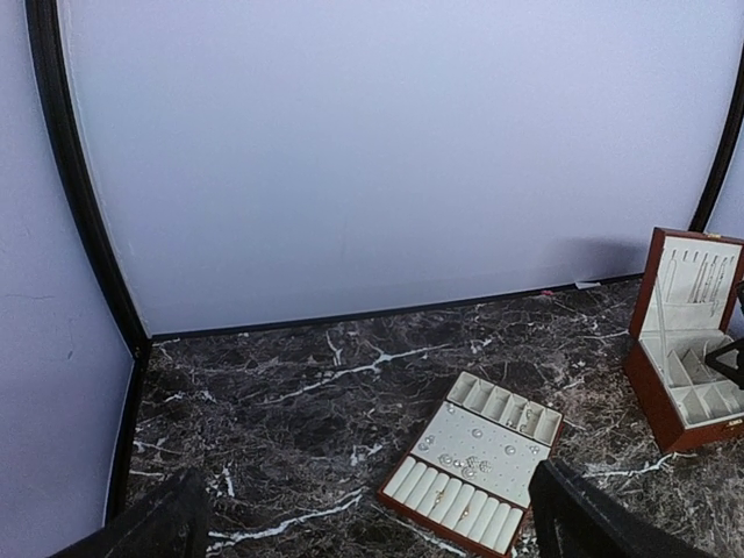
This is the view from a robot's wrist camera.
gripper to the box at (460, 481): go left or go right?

right

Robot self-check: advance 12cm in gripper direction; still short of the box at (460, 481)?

yes

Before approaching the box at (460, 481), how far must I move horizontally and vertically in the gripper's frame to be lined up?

right by 10.4cm, then down by 27.0cm

